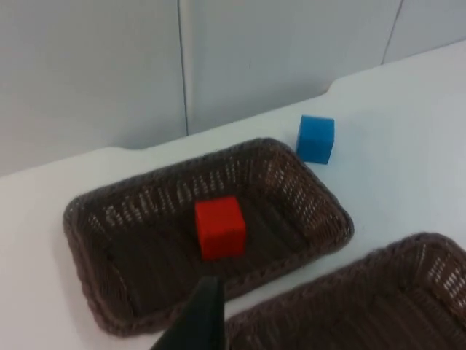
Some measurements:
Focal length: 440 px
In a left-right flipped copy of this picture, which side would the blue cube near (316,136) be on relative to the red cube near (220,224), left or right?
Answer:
Left.
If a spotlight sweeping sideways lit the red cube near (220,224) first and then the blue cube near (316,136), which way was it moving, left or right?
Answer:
Right.
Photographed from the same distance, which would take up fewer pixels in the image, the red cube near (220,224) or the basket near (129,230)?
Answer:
The red cube.
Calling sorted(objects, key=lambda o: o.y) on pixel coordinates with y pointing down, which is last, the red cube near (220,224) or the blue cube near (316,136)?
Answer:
The red cube.
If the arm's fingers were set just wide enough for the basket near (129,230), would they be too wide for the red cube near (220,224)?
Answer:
Yes.
